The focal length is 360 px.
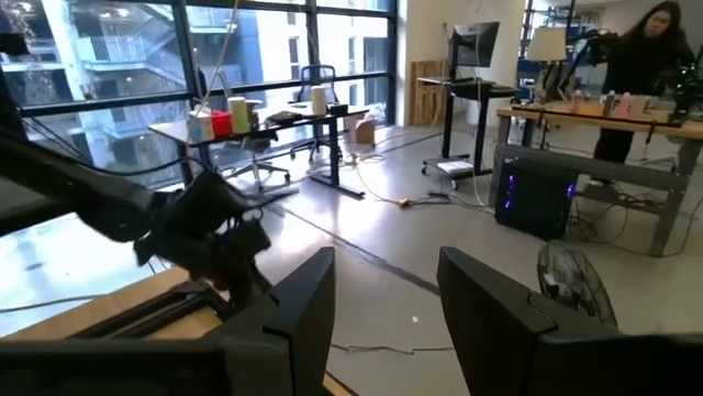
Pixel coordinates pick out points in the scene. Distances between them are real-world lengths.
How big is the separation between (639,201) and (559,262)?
5.040 feet

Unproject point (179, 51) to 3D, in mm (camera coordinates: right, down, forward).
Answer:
(-1709, -1395, 3364)

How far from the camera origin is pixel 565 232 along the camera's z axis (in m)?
2.561

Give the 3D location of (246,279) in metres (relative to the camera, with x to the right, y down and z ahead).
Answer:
(-0.162, 0.119, 0.512)

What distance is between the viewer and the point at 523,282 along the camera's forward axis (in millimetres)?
2097

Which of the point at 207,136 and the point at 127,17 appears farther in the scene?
the point at 127,17

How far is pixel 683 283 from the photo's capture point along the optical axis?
2.035 m

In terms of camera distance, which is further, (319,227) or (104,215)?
(319,227)

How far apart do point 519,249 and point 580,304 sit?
3.673ft

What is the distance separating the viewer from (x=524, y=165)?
2.546m

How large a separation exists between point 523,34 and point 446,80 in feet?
5.329

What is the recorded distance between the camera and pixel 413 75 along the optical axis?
5520mm

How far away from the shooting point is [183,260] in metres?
0.470

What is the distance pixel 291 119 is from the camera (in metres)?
2.640

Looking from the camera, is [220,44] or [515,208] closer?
[515,208]

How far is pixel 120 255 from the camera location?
2.426m

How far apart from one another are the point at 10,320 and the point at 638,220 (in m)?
4.093
